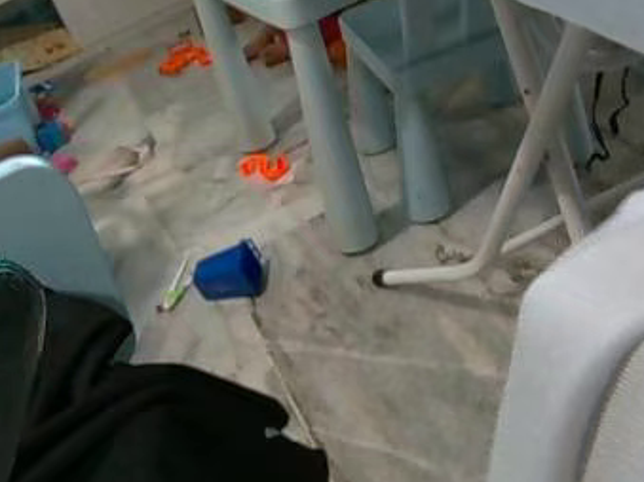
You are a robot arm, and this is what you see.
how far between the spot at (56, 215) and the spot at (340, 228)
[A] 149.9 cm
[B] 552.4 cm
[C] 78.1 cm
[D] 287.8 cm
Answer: C
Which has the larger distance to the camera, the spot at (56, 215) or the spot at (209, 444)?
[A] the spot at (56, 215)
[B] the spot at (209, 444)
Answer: A
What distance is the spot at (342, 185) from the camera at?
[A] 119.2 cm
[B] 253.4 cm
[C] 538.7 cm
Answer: A
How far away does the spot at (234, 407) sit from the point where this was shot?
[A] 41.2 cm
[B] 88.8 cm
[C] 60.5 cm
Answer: A
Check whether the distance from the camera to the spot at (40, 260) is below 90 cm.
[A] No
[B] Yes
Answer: B
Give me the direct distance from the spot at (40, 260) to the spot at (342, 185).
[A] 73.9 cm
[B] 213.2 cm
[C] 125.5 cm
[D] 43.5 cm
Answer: A
